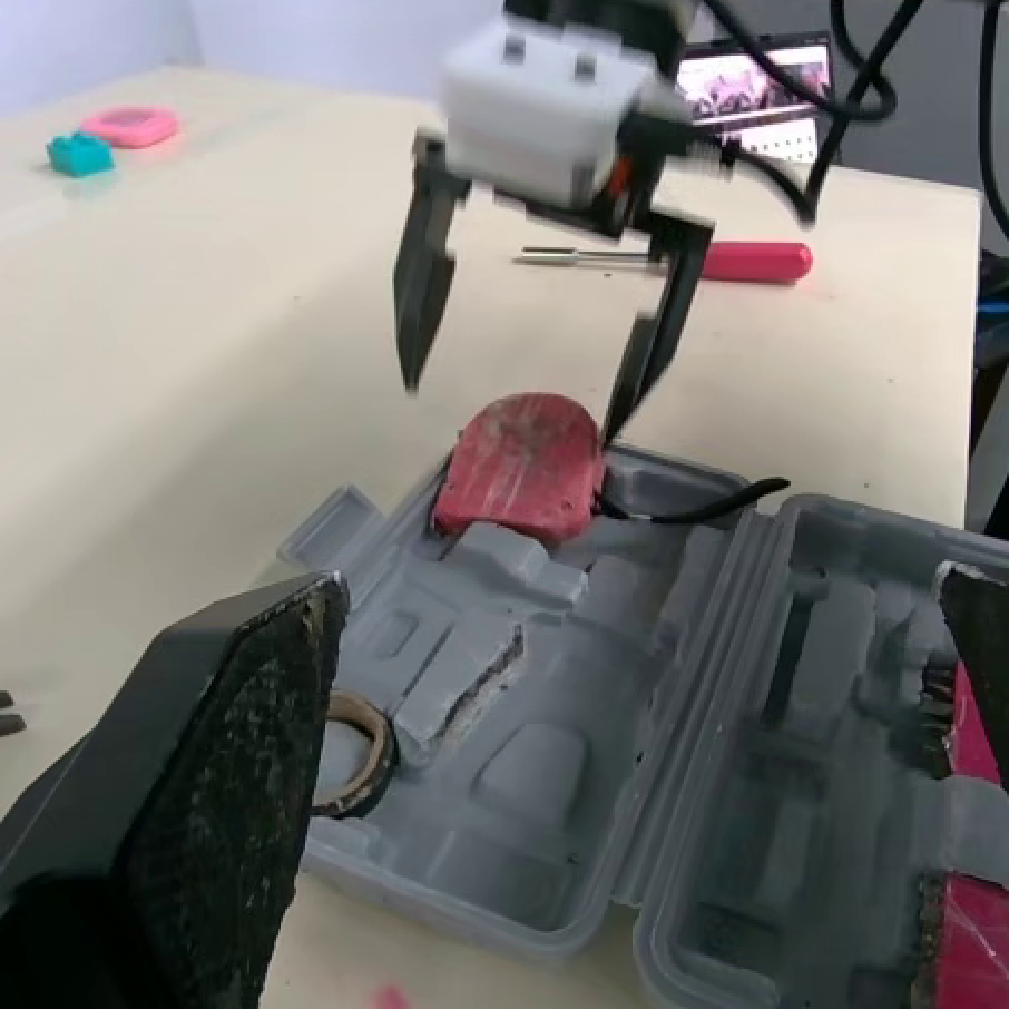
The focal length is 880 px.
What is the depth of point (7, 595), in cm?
30.7
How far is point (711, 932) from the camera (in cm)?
21.0
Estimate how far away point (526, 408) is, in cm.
34.6
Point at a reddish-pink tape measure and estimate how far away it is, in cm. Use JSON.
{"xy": [515, 459], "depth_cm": 33.2}
